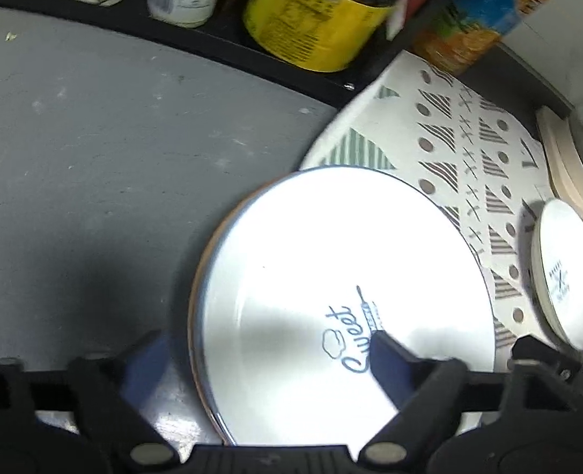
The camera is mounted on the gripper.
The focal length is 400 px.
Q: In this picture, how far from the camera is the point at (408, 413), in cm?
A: Roughly 7.4 centimetres.
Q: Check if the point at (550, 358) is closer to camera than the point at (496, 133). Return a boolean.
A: True
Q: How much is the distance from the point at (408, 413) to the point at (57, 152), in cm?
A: Around 24.5 centimetres.
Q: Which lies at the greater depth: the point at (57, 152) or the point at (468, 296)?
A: It's the point at (468, 296).
